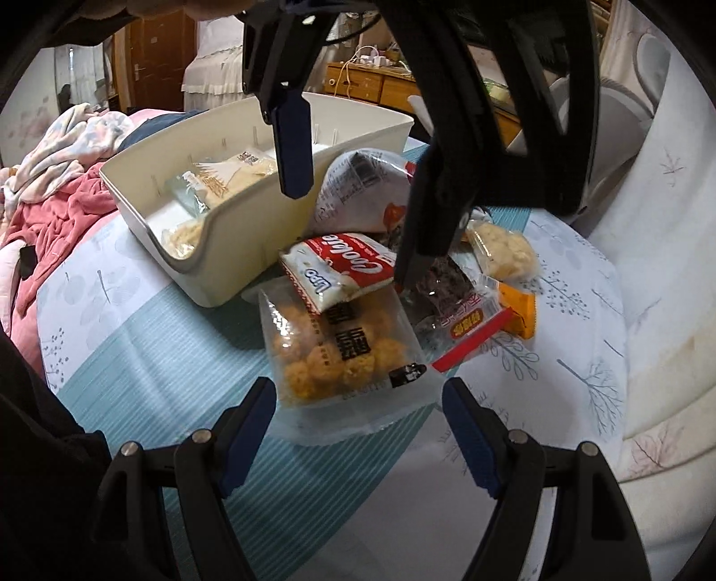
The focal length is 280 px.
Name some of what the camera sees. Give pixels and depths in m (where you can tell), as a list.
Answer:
- padded white wall (649, 268)
- white bin (232, 250): 0.165 m
- red-and-white cookie packet (340, 268): 0.157 m

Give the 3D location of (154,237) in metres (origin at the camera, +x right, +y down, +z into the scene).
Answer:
(-0.121, -0.042, 0.125)

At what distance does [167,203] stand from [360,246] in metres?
0.273

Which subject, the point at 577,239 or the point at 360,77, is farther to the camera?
the point at 360,77

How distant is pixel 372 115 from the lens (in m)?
0.302

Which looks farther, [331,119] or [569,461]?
[331,119]

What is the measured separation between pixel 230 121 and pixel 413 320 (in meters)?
0.375

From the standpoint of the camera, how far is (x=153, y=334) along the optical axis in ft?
0.570

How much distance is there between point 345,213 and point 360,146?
0.082 meters

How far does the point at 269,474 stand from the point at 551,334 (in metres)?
0.274

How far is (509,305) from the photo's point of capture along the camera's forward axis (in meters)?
0.210

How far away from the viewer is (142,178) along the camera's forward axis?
23.5 centimetres

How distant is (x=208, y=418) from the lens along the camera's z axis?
0.149 metres

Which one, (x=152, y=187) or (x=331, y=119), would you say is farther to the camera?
(x=331, y=119)

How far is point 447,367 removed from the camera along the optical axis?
7.62 inches

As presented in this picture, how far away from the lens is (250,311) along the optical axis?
19.9 cm

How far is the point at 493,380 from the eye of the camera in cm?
19.2

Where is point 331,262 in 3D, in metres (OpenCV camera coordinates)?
(-0.017, -0.028, 0.163)
